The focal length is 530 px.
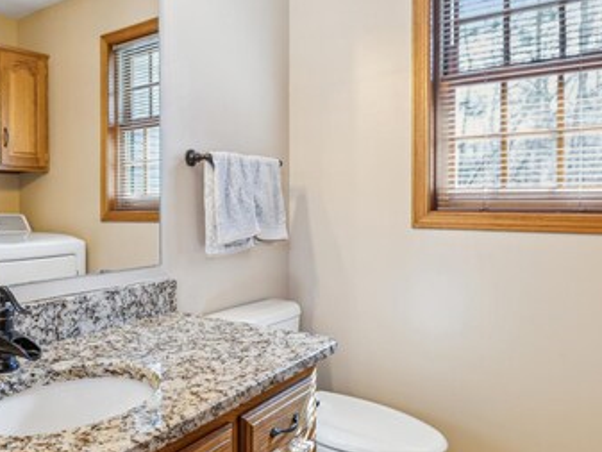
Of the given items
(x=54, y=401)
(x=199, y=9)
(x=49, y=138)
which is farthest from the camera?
(x=199, y=9)

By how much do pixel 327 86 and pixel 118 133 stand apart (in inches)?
42.7

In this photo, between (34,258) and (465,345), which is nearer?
(34,258)

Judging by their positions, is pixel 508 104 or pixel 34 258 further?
pixel 508 104

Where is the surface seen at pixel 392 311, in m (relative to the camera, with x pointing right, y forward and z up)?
(0.34, 2.19, -0.33)

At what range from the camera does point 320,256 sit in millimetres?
2321

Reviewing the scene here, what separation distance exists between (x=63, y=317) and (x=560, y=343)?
1.59 meters

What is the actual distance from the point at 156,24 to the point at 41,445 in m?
1.27

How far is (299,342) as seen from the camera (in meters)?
1.32

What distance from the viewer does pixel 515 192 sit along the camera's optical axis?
2027mm

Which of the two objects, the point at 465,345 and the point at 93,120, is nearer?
the point at 93,120

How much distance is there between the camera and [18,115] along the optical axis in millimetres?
1152

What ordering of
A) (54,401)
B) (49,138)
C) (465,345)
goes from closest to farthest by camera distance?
(54,401), (49,138), (465,345)

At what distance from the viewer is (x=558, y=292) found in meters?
1.94

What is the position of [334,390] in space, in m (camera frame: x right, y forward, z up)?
(0.13, 2.33, -0.70)

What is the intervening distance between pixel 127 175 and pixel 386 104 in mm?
1127

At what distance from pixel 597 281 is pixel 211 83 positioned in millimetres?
1413

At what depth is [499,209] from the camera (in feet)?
6.70

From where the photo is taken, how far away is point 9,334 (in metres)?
0.98

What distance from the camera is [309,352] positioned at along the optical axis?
1248mm

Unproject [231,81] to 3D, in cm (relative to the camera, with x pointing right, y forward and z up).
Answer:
(-26, 192, 54)

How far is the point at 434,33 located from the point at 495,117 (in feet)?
1.29

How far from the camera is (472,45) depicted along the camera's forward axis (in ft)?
6.84
